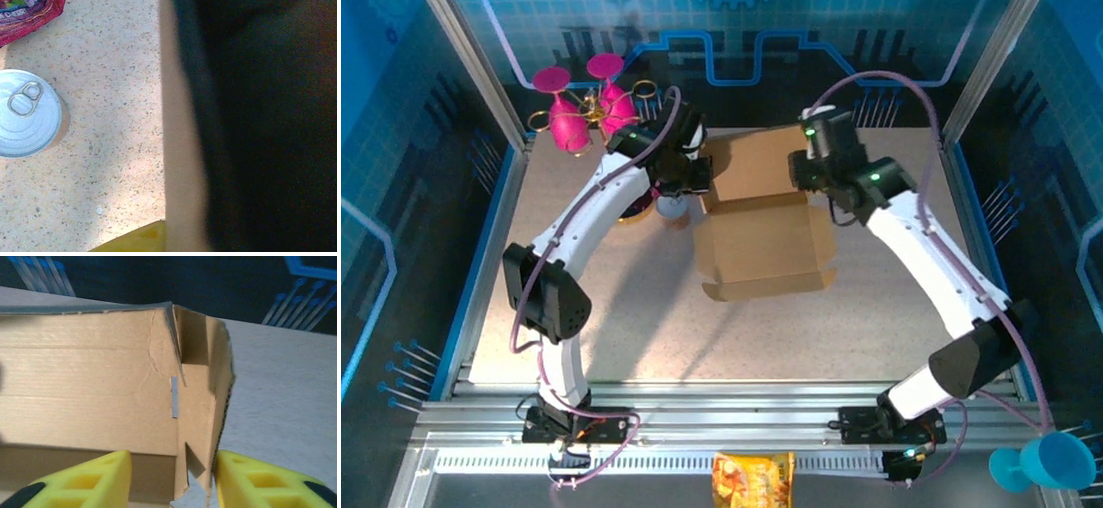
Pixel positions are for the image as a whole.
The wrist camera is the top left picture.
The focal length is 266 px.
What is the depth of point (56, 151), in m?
0.286
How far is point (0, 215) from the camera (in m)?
0.271
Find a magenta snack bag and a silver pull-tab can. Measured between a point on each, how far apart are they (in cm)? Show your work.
Magenta snack bag: pixel (0, 16), depth ≈ 24.0 cm
Silver pull-tab can: pixel (13, 112), depth ≈ 22.1 cm
Difference across the image ≈ 9.4 cm
Depth difference = 24.0 − 22.1 = 1.9 cm
Distance = √(difference across the image² + depth difference²) = √(9.4² + 1.9²) = 9.6 cm
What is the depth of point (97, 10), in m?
0.299
